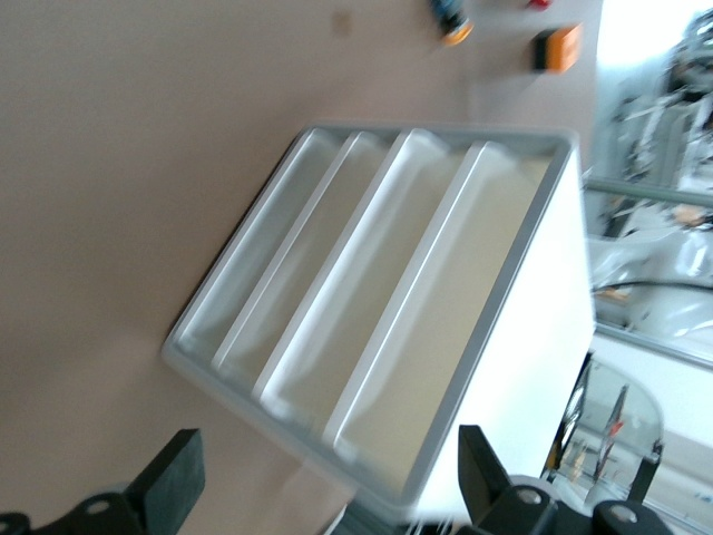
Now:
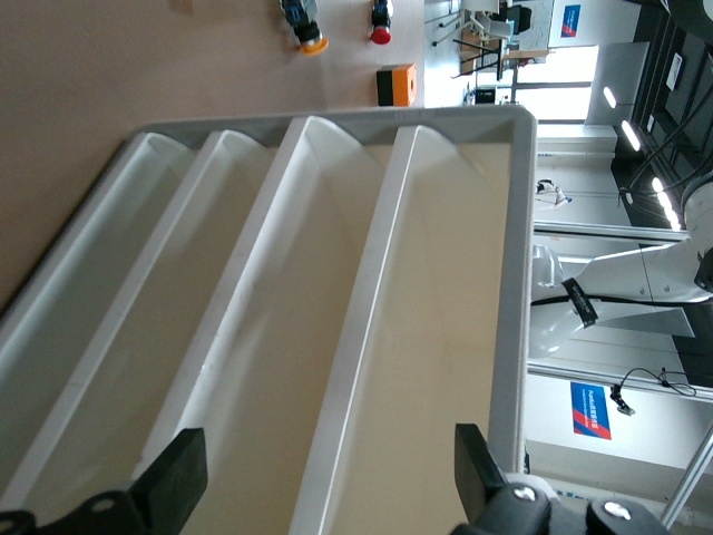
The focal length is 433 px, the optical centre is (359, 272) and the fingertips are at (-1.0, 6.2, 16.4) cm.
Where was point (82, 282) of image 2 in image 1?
[265, 231]
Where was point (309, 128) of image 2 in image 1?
[410, 139]
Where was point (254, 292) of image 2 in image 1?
[356, 253]
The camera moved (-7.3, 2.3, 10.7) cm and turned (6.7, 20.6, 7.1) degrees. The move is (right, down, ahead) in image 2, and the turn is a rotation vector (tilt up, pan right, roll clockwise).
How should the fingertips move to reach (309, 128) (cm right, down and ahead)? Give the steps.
Same point in image 1: (410, 139)
Lens distortion: small
Corrected for the turn = (410, 139) rotated by (-6.7, -20.6, -7.1) degrees = (239, 195)
Shift in x = 239 - 309 = -70 px
Pixels from centre = 239 - 359 = -120 px
Depth = (focal length * move right - pixels from centre * move ahead) / shift = (433 * (-7.3) - (-120) * 10.7) / (-70) = (-3160.9 - (-1284)) / (-70) = -1876.9 / (-70) = 26.8 cm
Right of the camera = (x - centre x) * depth / focal length = (309 - 359) * 26.8 / 433 = -3.1 cm
Down from the camera = (y - centre y) * depth / focal length = (128 - 272) * 26.8 / 433 = -8.9 cm
Offset = (right, down, depth) - fingertips = (-3.1, -8.9, 26.8) - (-1.0, 6.2, 16.4) = (-2.1, -15.1, 10.4) cm
Between the fingers? no
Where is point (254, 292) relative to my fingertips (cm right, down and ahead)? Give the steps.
Same point in image 1: (356, 253)
Lens distortion: small
Corrected for the turn = (356, 253) rotated by (-6.7, -20.6, -7.1) degrees = (194, 315)
Shift in x = 194 - 254 = -60 px
Pixels from centre = 194 - 359 = -165 px
Depth = (focal length * move right - pixels from centre * move ahead) / shift = (433 * (-7.3) - (-165) * 10.7) / (-60) = (-3160.9 - (-1765.5)) / (-60) = -1395.4 / (-60) = 23.3 cm
Right of the camera = (x - centre x) * depth / focal length = (254 - 359) * 23.3 / 433 = -5.7 cm
Down from the camera = (y - centre y) * depth / focal length = (292 - 272) * 23.3 / 433 = 1.1 cm
Offset = (right, down, depth) - fingertips = (-5.7, 1.1, 23.3) - (-1.0, 6.2, 16.4) = (-4.7, -5.1, 6.9) cm
Between the fingers? no
